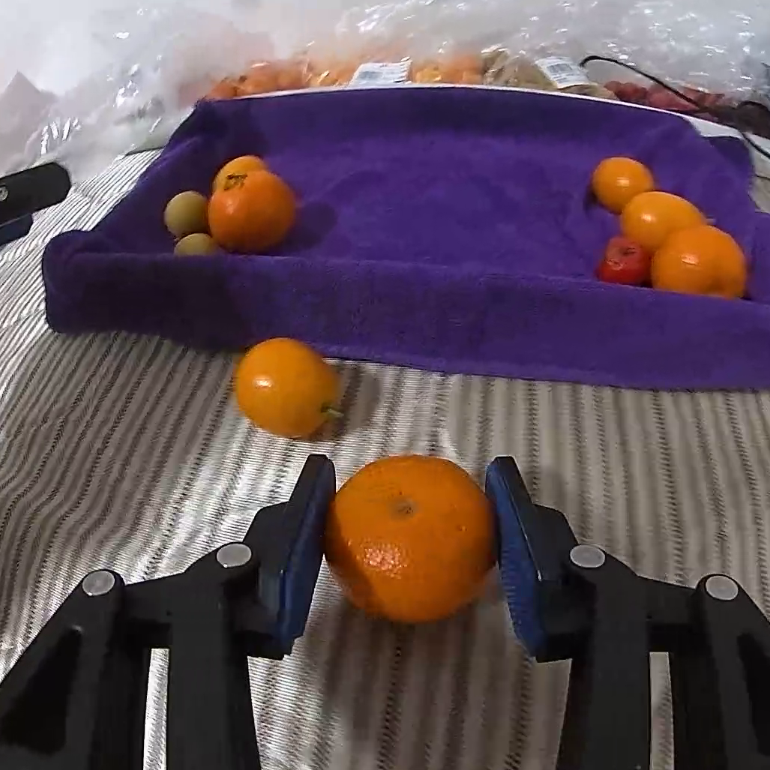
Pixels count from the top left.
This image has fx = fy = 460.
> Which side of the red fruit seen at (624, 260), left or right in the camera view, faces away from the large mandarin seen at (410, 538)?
right
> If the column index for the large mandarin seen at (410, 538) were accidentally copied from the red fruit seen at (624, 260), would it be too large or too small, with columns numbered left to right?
too large
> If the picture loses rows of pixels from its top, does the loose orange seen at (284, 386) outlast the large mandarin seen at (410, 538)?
no
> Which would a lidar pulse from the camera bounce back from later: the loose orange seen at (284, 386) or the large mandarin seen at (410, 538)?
the loose orange
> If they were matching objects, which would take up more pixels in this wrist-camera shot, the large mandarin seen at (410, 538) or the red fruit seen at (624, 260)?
the large mandarin
